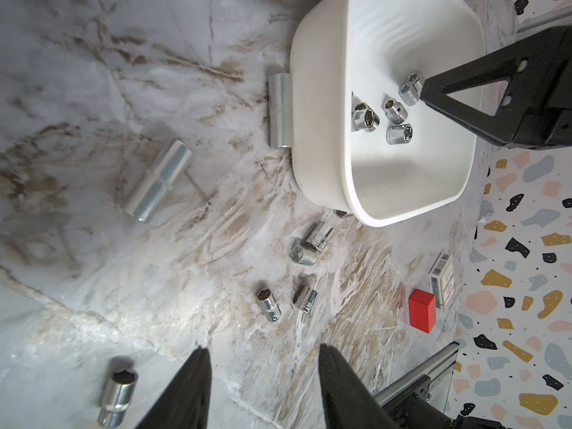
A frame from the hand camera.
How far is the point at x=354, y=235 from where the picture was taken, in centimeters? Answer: Roughly 28.3 cm.
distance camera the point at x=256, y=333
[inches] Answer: Somewhere near 8.1 in.
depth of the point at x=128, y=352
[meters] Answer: Its depth is about 0.139 m.
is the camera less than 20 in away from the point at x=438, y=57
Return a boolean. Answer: true
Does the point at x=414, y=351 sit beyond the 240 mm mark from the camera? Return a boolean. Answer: true
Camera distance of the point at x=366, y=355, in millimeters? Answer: Looks like 341 mm.
